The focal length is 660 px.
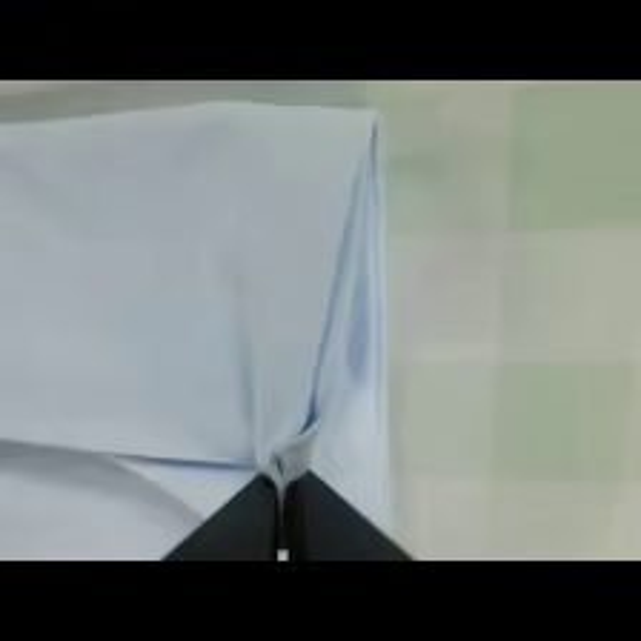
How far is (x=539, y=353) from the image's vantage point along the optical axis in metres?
0.201

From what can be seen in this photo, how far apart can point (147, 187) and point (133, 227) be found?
0.014m

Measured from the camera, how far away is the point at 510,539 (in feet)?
0.724

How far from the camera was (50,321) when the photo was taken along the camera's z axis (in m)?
0.220

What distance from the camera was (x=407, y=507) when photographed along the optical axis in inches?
8.81

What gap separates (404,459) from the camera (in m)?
0.219

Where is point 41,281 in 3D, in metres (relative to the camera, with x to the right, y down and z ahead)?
(-0.078, -0.025, 0.217)

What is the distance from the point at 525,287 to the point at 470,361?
2.8 centimetres

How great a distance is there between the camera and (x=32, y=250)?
21.5cm

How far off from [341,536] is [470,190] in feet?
0.356

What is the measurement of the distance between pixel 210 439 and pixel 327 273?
0.070 metres

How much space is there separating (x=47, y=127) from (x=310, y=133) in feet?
0.270

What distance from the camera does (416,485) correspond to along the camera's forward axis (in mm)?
221

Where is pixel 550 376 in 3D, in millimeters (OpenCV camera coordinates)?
(84, 6, 202)

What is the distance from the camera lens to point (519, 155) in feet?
0.608

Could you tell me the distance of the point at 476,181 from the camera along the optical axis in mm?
189

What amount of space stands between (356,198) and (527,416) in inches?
3.42

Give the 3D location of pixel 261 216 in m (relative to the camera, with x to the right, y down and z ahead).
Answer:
(-0.005, -0.043, 0.199)
